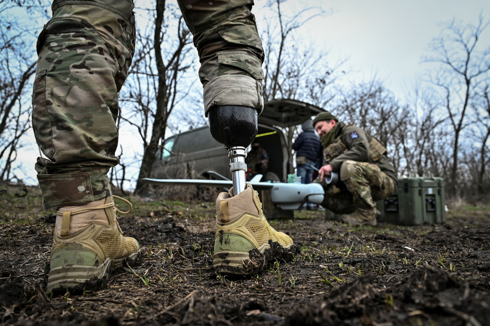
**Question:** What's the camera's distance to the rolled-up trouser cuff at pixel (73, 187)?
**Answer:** Approximately 78.2 cm

